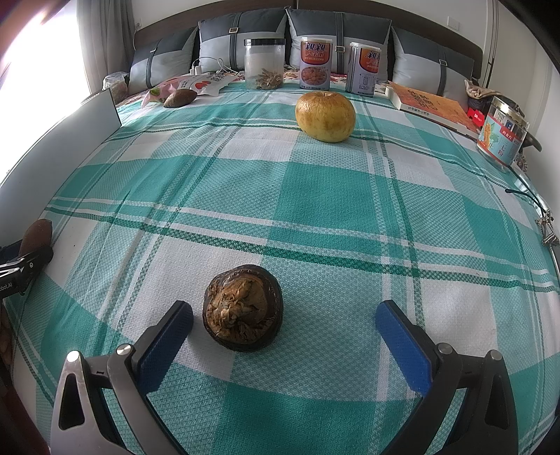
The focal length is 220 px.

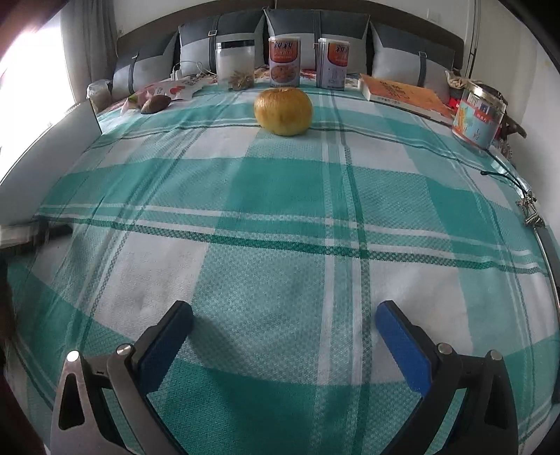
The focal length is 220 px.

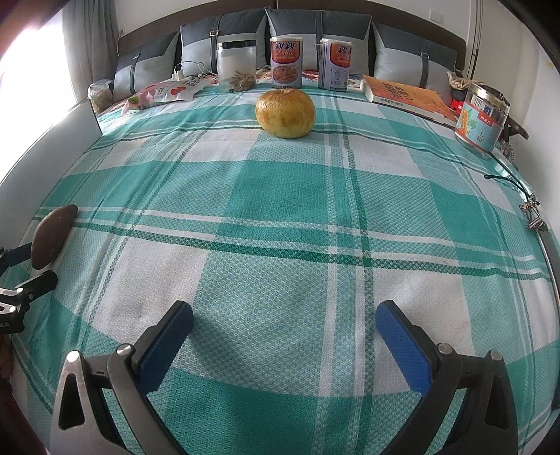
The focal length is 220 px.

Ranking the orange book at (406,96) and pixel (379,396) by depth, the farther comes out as the orange book at (406,96).
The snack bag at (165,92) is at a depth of 13.1 inches.
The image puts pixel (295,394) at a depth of 3.3 inches.
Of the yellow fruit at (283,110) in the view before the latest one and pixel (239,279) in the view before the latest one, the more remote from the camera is the yellow fruit at (283,110) in the view before the latest one.
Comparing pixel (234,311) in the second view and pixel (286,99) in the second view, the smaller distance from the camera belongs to pixel (234,311) in the second view.
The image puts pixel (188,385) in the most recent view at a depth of 3.3 inches.
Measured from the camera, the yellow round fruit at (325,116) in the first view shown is 7.2 inches away.
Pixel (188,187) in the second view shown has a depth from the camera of 6.7 inches.
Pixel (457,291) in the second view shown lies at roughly 4.3 inches from the camera.
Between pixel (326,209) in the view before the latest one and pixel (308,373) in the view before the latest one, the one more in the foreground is pixel (308,373) in the view before the latest one.
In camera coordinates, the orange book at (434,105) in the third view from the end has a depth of 12.2 inches.
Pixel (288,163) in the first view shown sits 7.3 inches from the camera.
